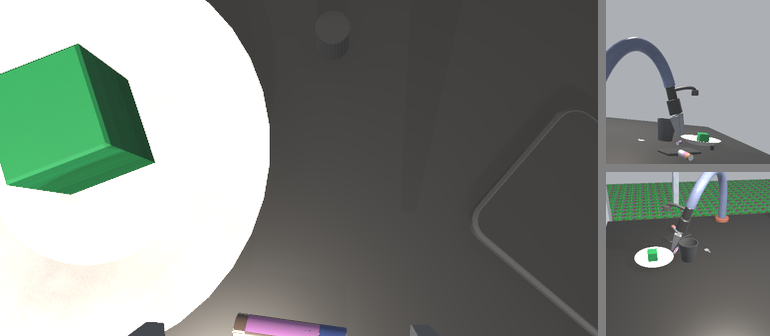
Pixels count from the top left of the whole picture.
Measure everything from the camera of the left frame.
Prompt: How much does the wrist need to advance for the fingertips to be even with the cube?
Response: about 1.8 cm

Prompt: Is the plate inside 20 cm of the manipulator's finger tips? True or false?
Response: true

Prompt: how much do i slide the jaws over and up or down so they're lined up on the cube
Response: 8.6 cm to the left, then 7.9 cm up

